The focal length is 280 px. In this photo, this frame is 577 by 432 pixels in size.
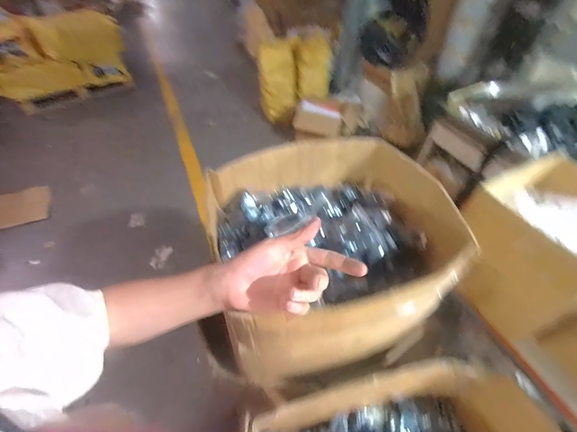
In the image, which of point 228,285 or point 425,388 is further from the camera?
point 425,388

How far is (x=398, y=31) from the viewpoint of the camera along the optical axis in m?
2.33

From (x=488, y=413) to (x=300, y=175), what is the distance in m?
0.75

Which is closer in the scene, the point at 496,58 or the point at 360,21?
the point at 496,58

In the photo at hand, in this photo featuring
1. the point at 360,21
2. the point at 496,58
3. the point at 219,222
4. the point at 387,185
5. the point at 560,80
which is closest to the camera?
the point at 219,222

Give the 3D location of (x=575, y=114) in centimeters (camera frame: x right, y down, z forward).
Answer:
(106.7, -37.9, 104.6)

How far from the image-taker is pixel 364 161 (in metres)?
0.71

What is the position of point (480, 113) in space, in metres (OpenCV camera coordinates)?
(0.855, -0.457, 1.257)

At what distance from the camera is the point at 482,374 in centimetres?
73.5

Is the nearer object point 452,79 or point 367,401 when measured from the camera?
point 367,401

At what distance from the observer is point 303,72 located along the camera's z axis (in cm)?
254.3

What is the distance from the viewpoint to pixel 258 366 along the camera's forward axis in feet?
1.80

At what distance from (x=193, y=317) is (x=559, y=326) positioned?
0.64 meters

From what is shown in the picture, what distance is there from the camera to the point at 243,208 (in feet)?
2.09

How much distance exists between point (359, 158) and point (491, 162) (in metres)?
0.85

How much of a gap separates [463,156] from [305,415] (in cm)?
124.6

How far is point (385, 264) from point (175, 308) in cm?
43.8

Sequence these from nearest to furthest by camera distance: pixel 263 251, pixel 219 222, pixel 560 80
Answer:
pixel 263 251 → pixel 219 222 → pixel 560 80

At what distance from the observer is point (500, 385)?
70.2 centimetres

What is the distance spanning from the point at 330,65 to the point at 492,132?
175.0cm

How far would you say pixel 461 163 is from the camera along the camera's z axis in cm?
131.1

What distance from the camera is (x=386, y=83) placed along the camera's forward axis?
2167 millimetres

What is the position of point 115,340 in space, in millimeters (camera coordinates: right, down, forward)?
(-230, 166, 375)
